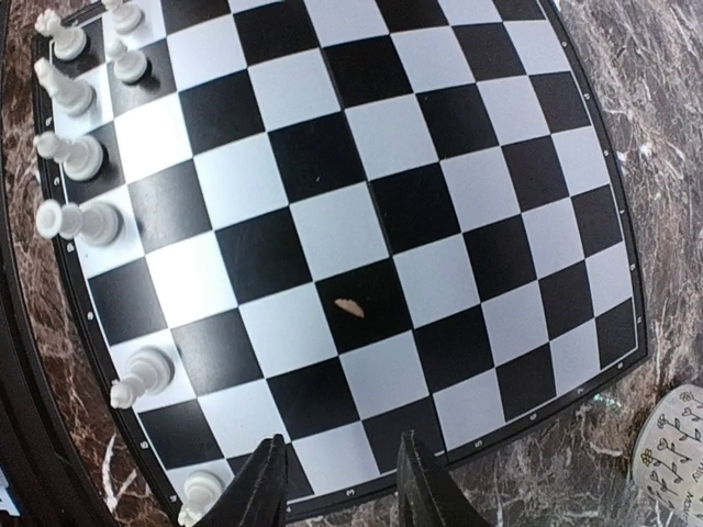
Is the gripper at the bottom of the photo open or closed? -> It is open.
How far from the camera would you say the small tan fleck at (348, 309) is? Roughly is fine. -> Roughly 15 centimeters.
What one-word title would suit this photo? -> Chess
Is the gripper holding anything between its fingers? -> No, there is nothing between the gripper's fingers.
